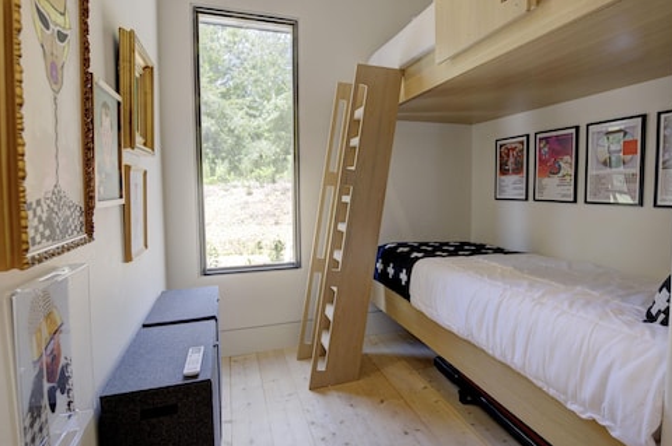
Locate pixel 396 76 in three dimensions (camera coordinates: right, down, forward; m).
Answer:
(0.40, -0.95, 2.34)

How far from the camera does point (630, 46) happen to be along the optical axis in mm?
1456

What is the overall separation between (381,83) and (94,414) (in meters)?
2.11

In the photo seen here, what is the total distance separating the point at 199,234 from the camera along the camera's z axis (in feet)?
9.21

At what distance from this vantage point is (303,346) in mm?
2840

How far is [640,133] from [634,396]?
163 centimetres

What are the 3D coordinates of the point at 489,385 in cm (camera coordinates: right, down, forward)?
(72, 75, 174)

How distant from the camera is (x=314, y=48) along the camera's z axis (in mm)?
2884

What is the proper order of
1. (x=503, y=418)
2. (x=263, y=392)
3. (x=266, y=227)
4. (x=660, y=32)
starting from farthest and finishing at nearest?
1. (x=266, y=227)
2. (x=263, y=392)
3. (x=503, y=418)
4. (x=660, y=32)

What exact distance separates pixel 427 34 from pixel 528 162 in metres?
1.41

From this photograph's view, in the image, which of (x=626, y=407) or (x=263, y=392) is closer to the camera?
(x=626, y=407)

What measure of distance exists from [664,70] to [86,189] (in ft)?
8.28

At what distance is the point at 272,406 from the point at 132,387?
1158 mm

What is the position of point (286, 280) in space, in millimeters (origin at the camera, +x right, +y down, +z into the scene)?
(-384, 448, 2998)

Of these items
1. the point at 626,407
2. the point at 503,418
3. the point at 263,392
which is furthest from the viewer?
the point at 263,392

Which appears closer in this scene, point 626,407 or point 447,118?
point 626,407

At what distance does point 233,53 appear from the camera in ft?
9.20

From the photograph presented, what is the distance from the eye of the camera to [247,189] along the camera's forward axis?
2.92 metres

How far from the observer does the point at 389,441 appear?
73.4 inches

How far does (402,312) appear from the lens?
2.62 m

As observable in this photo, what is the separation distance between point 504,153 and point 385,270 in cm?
142

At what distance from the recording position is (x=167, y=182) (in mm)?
2686

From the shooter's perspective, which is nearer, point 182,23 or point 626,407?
point 626,407
